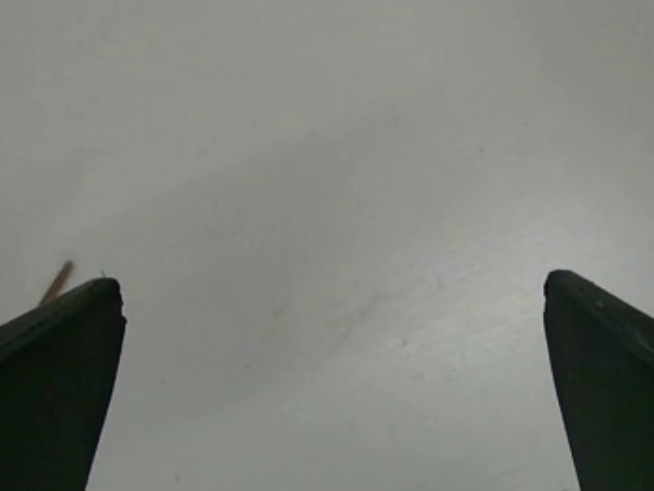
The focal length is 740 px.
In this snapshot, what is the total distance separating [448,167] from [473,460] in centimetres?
19.3

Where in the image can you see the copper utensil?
(55, 283)

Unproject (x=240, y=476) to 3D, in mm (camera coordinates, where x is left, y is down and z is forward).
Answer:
(53, 144, 475)

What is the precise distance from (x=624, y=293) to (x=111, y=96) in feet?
1.332

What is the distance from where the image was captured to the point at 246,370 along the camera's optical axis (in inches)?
19.50

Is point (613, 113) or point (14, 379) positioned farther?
point (613, 113)

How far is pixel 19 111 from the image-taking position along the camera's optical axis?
1.956 feet

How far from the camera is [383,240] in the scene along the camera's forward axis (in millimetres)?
504

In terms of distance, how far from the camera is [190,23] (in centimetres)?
59.2

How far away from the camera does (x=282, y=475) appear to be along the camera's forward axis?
0.470 meters

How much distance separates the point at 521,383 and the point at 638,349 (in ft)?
1.232

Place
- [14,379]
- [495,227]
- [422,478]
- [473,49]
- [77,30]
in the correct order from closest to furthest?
[14,379], [422,478], [495,227], [473,49], [77,30]

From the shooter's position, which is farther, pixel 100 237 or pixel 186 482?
pixel 100 237

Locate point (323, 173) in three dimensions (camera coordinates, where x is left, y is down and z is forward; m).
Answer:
(0.002, -0.052, 0.528)

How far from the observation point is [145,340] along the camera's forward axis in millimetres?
515

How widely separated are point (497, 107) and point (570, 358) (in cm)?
41.3

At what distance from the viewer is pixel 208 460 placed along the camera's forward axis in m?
0.482

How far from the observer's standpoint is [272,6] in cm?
58.3
